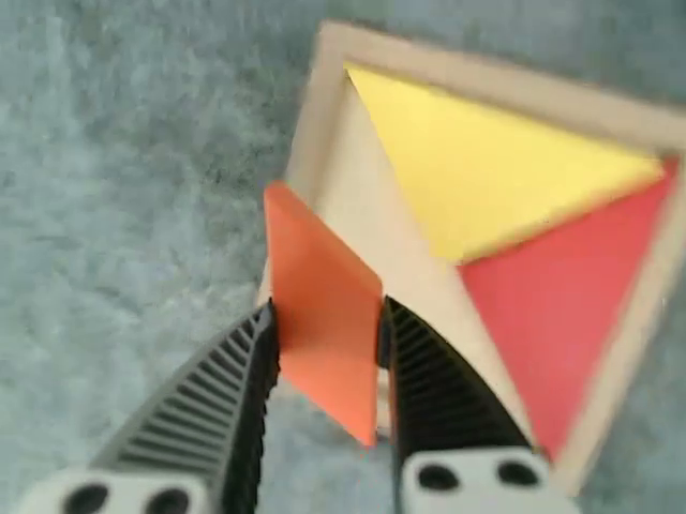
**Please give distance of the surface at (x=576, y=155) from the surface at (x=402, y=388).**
3.4 inches

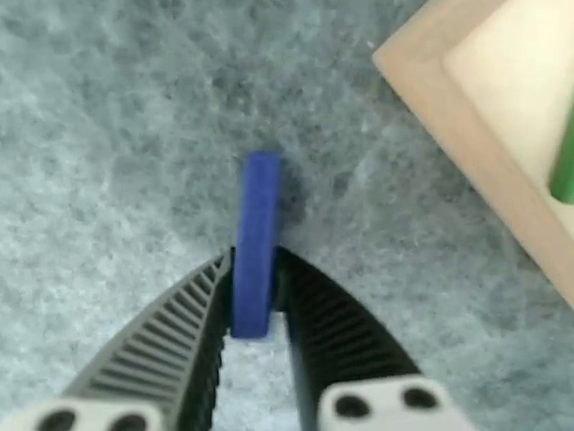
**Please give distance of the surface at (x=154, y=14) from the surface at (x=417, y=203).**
3.2 inches

